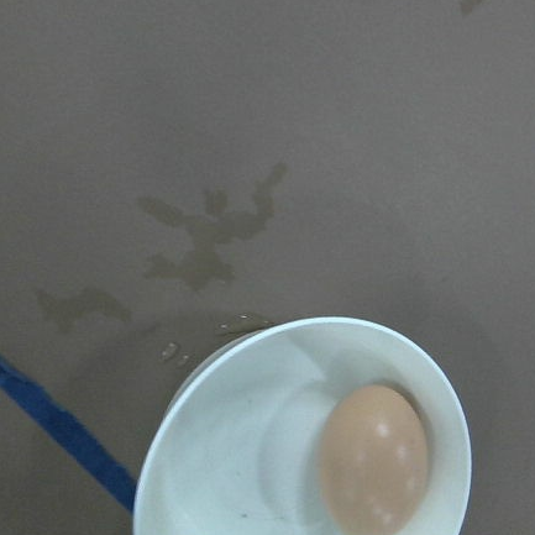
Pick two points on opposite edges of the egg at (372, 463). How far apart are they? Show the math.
Actual size ≈ 4.1 cm
Opposite edges: (319, 463), (426, 463)
Size in pixels = 426 − 319 = 107 px
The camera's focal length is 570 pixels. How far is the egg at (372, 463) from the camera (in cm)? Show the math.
Distance from the camera = focal length × actual size / size in pixels = 570 × 4.1 / 107 = 21.8 cm
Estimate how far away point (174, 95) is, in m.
0.216
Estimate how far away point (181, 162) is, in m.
0.219
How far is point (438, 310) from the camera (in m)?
0.264
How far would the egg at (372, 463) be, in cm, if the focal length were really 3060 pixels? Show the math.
Distance from the camera = focal length × actual size / size in pixels = 3060 × 4.1 / 107 = 117.3 cm
